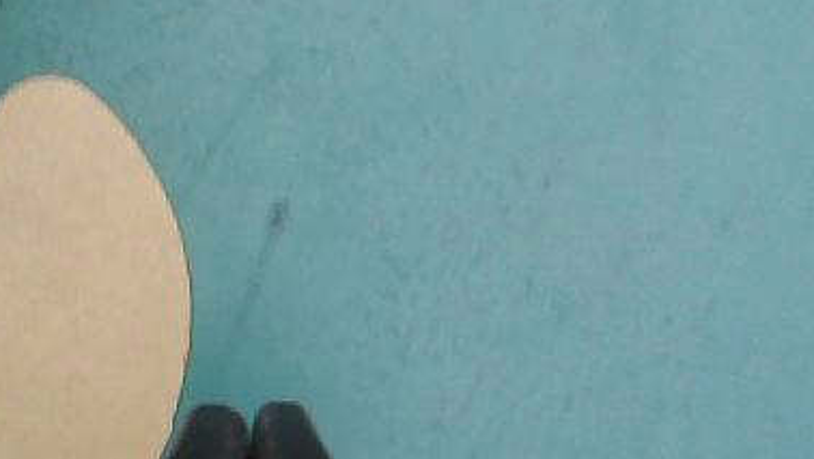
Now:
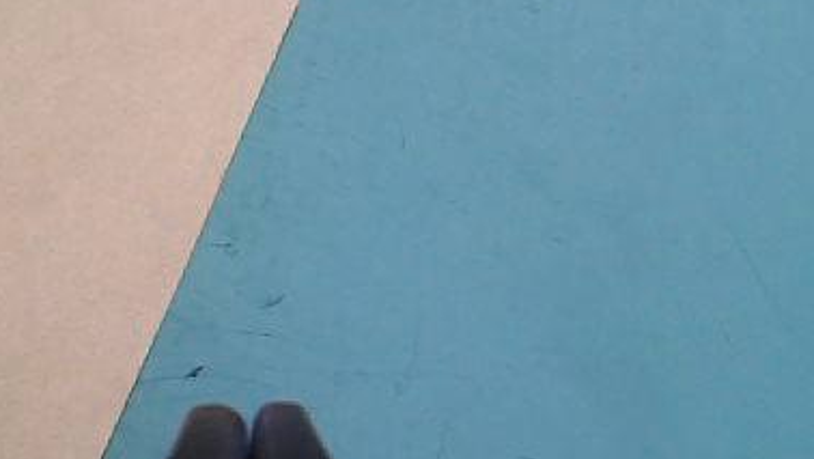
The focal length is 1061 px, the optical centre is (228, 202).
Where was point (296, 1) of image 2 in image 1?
[169, 430]
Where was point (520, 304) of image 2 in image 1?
out of view
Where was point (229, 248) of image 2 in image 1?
out of view
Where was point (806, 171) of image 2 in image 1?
out of view
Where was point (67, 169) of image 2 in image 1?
out of view
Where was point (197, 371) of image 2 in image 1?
out of view
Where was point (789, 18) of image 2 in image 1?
[737, 436]
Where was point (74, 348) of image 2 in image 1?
out of view
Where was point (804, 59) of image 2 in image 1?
out of view
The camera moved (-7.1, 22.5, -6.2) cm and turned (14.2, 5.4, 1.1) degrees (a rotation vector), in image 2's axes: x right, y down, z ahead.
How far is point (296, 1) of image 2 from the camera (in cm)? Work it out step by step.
Match in image 1: (169, 430)
Lens distortion: small
Without the rotation = (169, 430) rotated by (-14.2, -5.4, -1.1) degrees = (65, 734)
Parallax in y = 734 − 1 = 733 px
Pixels from centre = 734 − 202 = 532 px
Depth = (focal length × move down − pixels from centre × move ahead) ÷ parallax = (1061 × 22.5 − 532 × (-6.2)) ÷ 733 = (23872.5 − (-3298.4)) ÷ 733 = 27170.9 ÷ 733 = 37.1 cm
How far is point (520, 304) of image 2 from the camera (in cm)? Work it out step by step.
Match in image 1: out of view, so can't triangulate
Depth ≈ 33.8 cm
